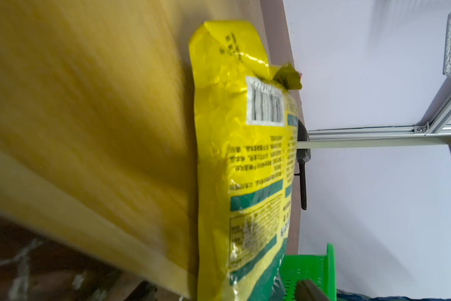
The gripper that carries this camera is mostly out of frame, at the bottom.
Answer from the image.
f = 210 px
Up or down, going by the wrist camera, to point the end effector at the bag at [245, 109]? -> Up
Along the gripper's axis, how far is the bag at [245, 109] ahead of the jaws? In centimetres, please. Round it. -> About 2 centimetres
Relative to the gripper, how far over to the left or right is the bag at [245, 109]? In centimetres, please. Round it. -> Right 1 centimetre
